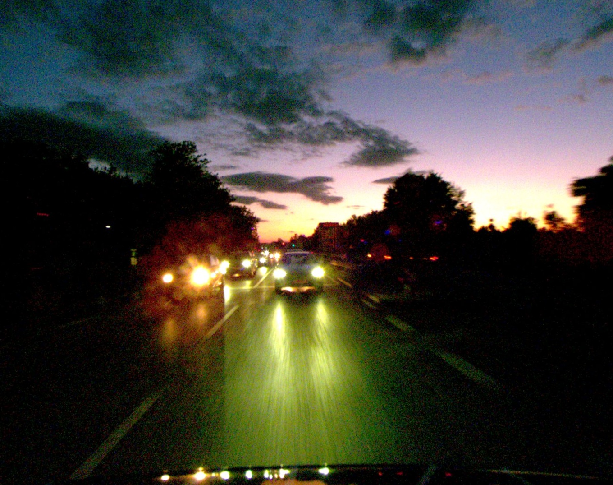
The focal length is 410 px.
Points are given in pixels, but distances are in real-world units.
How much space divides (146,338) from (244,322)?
2.18m

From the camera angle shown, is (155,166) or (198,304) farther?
(155,166)

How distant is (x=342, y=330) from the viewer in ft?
26.7

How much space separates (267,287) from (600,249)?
71.1ft

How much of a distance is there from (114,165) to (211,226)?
34.2 metres

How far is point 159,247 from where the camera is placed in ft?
127

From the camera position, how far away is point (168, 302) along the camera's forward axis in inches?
542

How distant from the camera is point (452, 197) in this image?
54.6m

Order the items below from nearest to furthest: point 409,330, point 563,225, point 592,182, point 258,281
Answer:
point 409,330
point 258,281
point 592,182
point 563,225

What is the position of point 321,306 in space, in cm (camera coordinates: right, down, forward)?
(39, 181, 1153)

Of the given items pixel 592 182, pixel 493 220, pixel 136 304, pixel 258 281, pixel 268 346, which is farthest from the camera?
pixel 493 220

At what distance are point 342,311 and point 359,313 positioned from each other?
0.47 m

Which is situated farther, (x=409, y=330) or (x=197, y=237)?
(x=197, y=237)

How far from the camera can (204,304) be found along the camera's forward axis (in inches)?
506

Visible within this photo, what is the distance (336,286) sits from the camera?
56.7 ft

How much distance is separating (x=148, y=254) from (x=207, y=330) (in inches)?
1443

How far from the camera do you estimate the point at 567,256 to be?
94.5 feet

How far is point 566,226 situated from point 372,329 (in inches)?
1132

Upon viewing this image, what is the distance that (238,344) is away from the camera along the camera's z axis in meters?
7.24

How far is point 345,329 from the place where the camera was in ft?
26.8

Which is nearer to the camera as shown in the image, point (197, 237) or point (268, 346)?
point (268, 346)

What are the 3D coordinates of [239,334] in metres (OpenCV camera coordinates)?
(-1.35, 1.83, 8.05)

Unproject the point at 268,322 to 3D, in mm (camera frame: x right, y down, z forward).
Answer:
(-902, 1847, 9348)
